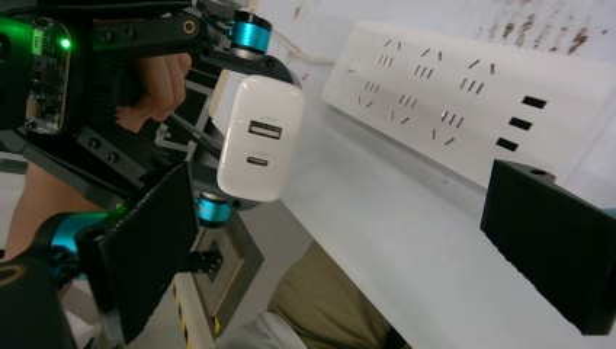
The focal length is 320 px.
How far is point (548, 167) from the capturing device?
174mm

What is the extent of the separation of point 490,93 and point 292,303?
415 millimetres

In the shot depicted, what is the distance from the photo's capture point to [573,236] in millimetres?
70

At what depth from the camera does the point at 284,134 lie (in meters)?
0.120

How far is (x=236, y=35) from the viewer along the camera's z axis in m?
0.130

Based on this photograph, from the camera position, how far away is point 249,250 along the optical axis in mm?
1491

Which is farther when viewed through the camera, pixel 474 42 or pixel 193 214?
pixel 474 42

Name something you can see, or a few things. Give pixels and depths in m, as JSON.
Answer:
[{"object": "white charger", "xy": [259, 147], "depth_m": 0.121}, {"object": "power strip", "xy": [465, 93], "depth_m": 0.216}]

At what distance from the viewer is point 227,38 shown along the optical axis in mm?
144

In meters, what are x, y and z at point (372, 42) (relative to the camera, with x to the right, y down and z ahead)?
(0.059, -0.120, 0.288)

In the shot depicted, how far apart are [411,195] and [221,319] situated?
157.5 cm

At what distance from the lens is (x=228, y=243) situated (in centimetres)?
164.5

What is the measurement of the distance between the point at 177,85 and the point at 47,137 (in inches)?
3.18

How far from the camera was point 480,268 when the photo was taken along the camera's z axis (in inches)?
8.46

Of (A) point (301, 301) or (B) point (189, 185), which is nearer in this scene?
(B) point (189, 185)

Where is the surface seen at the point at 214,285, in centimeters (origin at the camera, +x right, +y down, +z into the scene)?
(-49.7, 59.5, 167.8)

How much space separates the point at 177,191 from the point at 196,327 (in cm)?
193.6

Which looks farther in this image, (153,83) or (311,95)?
(311,95)
